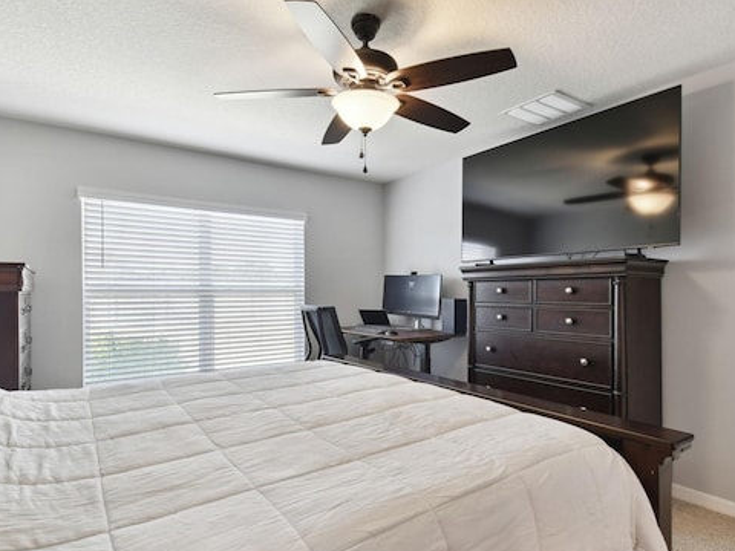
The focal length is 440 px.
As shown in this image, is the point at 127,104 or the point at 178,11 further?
the point at 127,104

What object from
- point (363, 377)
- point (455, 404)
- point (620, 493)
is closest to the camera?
point (620, 493)

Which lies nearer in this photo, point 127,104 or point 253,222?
point 127,104

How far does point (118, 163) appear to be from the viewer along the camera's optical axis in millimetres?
3516

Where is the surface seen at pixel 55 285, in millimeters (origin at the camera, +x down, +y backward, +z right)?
(79, -3249, -2340)

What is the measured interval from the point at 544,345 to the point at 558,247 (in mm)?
657

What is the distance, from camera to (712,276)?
247 centimetres

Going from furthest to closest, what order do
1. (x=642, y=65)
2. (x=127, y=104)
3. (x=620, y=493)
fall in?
(x=127, y=104)
(x=642, y=65)
(x=620, y=493)

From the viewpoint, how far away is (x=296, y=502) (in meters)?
0.83

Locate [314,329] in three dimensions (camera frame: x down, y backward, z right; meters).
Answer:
(0.47, -3.71, -0.45)

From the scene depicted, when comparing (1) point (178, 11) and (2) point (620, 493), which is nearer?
(2) point (620, 493)

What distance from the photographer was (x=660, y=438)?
1225 millimetres

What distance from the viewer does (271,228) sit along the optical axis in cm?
429

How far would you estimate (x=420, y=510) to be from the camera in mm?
840

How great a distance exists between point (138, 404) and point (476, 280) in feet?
7.77

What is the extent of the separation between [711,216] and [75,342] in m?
4.32

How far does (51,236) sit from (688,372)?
4.38m

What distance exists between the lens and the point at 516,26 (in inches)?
82.0

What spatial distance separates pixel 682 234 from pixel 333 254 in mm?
3030

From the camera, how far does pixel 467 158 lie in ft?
11.4

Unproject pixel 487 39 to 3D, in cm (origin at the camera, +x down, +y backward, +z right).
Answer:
(-115, -217, 58)

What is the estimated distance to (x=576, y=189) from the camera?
278 centimetres

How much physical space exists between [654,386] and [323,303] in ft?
9.66
